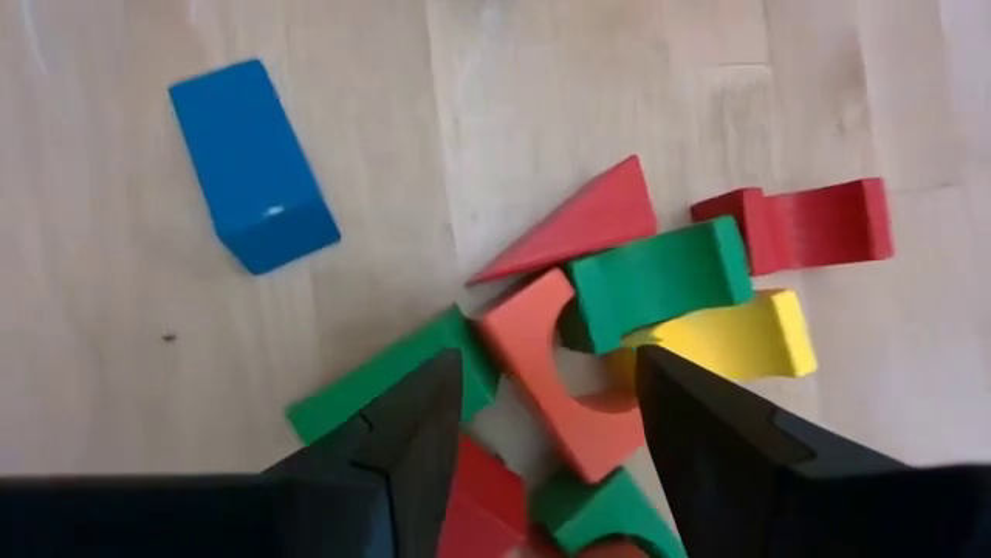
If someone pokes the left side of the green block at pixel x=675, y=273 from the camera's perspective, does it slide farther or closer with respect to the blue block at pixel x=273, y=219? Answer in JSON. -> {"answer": "farther"}
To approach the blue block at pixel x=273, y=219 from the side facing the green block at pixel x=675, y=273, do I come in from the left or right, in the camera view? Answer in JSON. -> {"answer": "right"}
